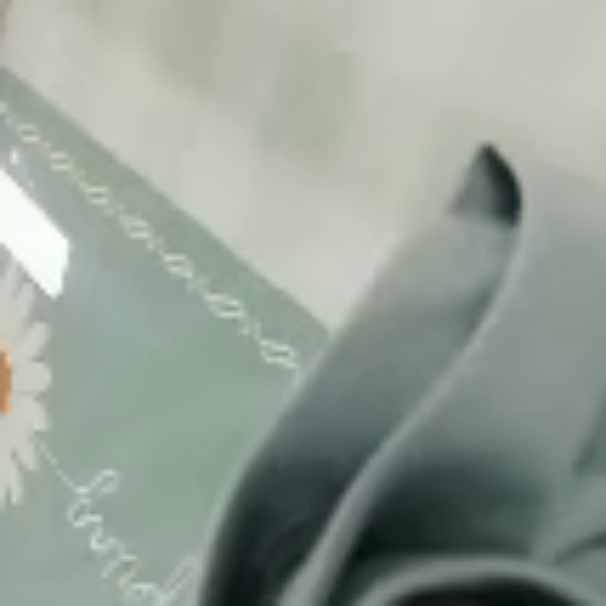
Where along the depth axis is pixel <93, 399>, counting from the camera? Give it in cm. Estimated at 51.0 centimeters.
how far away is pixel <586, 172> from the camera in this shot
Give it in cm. 30.8 centimeters from the camera.
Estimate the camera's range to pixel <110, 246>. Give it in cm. About 50.0 centimeters.
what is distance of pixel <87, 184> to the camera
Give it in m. Roughly 0.517 meters from the viewpoint.
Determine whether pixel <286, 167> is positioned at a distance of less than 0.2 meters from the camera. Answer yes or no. no
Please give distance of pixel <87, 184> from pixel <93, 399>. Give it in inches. approx 3.4 inches
